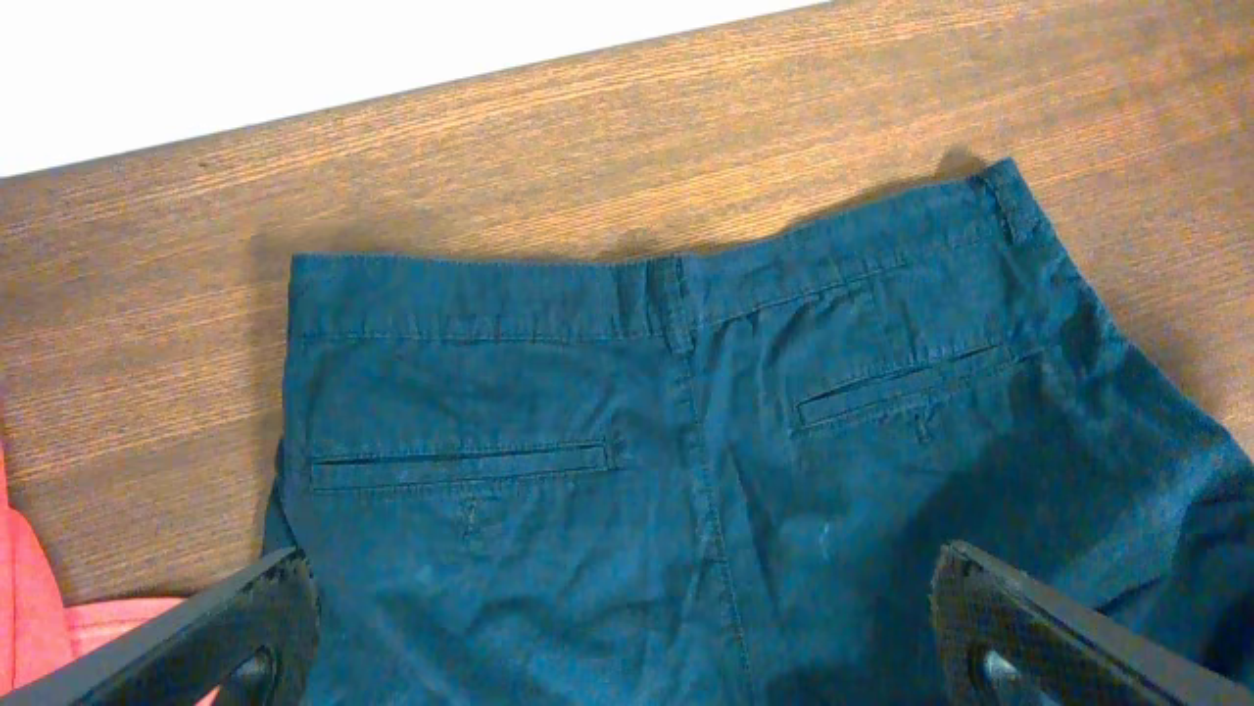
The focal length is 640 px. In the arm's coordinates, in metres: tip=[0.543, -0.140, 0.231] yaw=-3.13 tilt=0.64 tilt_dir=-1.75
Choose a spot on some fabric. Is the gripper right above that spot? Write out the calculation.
Fabric: pixel (637, 469)
Going straight down, the gripper lands at: (564, 500)
Offset right in the picture ≈ 0.037 m
Offset up in the picture ≈ 0.016 m
Picture right, in the arm's axes = (cos(yaw), sin(yaw)) = (cos(-3.13), sin(-3.13)) = (-1.000, -0.012)
Picture up, in the arm's axes = (-sin(yaw), cos(yaw)) = (0.012, -1.000)
Move = offset right * picture right + offset up * picture up = 0.037 * (-1.000, -0.012) + 0.016 * (0.012, -1.000) = (-0.037, -0.016) m
Goal = tip + move = (0.543, -0.140) + (-0.037, -0.016) = (0.506, -0.156) m
Distance to move = sqrt((-0.037)^2 + (-0.016)^2) = 0.040 m
Lined up (within 0.02 m)? 0.040 >= 0.02, so no
